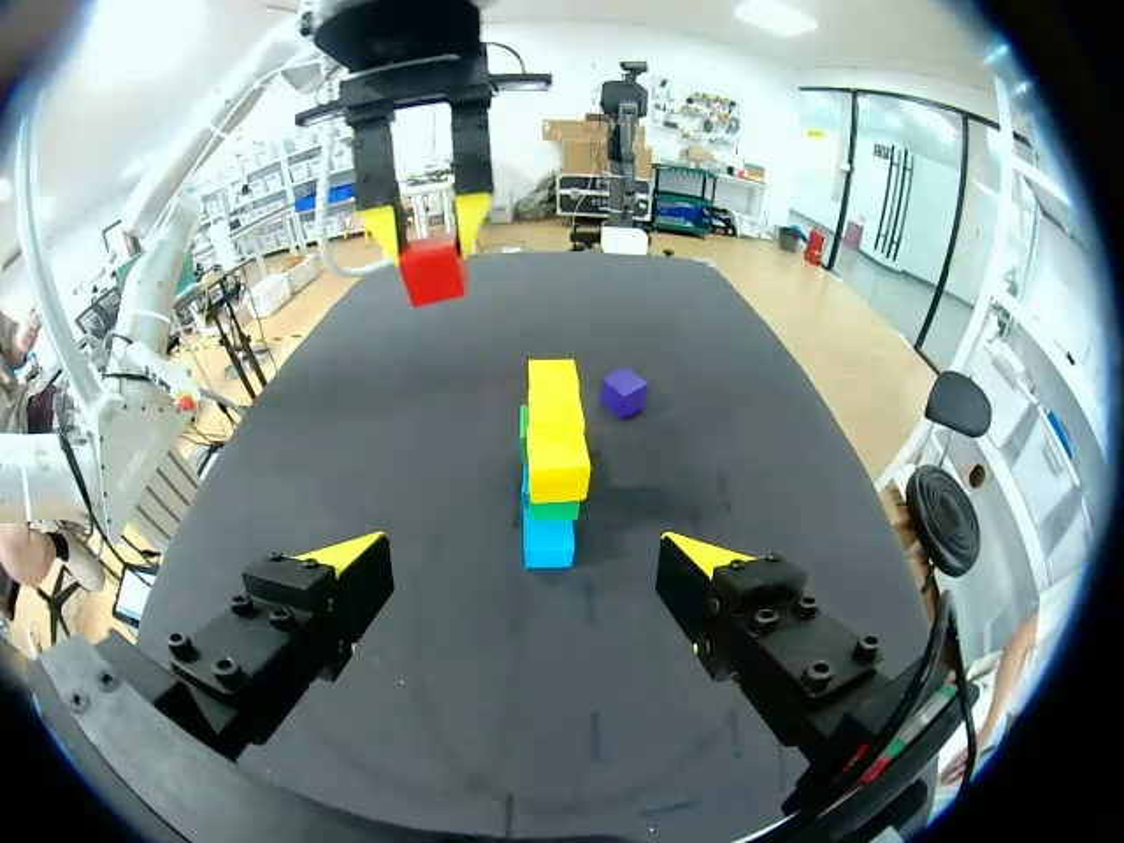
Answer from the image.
Grasp planning: width of the yellow cube located at (559, 469) (cm)? Roughly is fine.
Answer: I'd say 3 cm.
Identify the one closer to the camera: the red cube located at (431, 264) or the purple cube located at (622, 387).
Answer: Looks like the red cube.
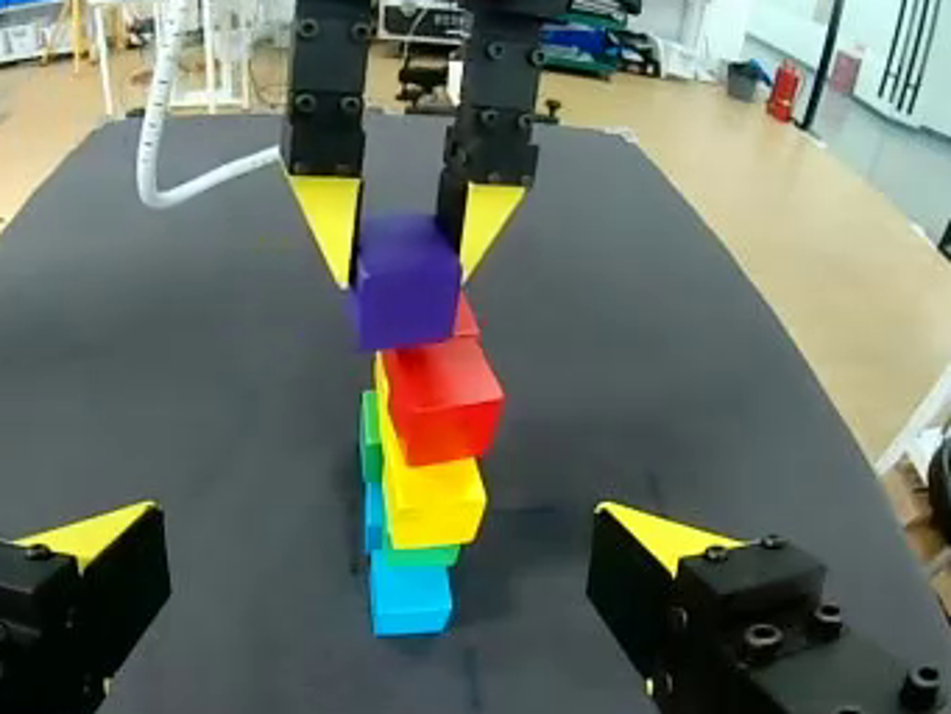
Grasp planning: width of the purple cube located at (411, 269) (cm)? Roughly is fine.
Answer: I'd say 3 cm.
